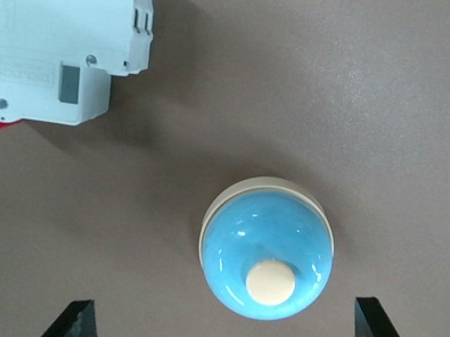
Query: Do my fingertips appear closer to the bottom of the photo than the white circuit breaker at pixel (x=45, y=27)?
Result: yes
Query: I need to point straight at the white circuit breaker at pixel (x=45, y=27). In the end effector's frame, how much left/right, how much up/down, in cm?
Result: left by 6.6, up by 10.3
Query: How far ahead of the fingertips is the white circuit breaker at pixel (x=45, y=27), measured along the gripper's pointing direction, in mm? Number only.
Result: 10
